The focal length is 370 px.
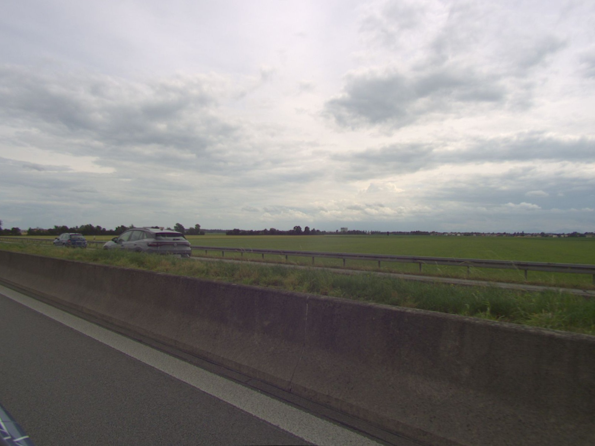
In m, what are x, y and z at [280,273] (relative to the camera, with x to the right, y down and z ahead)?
(-0.68, 1.98, 15.10)

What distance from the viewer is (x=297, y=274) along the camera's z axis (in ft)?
49.6

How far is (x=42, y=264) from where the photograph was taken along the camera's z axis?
8612 millimetres

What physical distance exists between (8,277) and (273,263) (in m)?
8.65

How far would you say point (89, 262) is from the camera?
24.5 ft

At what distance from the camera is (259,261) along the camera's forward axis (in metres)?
5.83

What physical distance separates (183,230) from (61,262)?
14.2 ft

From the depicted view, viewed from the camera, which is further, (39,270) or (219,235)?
(219,235)

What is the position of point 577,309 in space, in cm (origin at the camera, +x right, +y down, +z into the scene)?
(211, 63, 286)

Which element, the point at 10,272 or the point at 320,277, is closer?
the point at 10,272

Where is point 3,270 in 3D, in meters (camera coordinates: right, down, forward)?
(-8.87, 1.39, 10.92)

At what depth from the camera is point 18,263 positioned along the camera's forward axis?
10114mm

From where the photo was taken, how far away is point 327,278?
13.6m

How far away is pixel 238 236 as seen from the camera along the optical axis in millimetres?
11613

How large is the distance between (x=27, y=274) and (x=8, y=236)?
84.5m

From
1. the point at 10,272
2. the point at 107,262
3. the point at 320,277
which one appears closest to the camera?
the point at 107,262

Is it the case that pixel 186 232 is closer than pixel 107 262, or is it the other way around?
pixel 107 262

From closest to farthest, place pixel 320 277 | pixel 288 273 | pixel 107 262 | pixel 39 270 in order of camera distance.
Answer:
1. pixel 107 262
2. pixel 39 270
3. pixel 320 277
4. pixel 288 273

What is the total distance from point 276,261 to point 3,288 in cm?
803

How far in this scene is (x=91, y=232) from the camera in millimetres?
28190

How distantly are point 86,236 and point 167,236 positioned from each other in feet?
67.1

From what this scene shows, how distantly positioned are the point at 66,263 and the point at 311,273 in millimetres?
9499

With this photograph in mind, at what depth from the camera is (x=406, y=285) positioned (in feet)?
38.6
